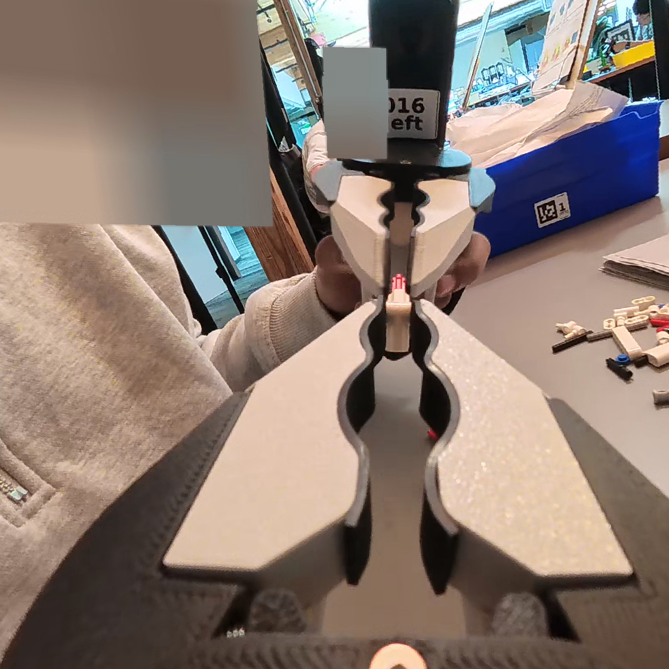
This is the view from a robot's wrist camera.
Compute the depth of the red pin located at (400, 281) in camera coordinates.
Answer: About 6.2 in.
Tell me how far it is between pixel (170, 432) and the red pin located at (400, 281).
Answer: About 7.0 in.
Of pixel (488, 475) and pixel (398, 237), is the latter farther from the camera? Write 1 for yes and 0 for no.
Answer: 1
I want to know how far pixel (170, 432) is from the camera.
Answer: About 10.9 in.
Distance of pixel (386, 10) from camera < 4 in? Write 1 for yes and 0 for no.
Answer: 0
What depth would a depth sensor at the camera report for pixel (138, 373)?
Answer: About 11.0 in.
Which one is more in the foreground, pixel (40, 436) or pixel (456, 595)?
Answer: Pixel (456, 595).
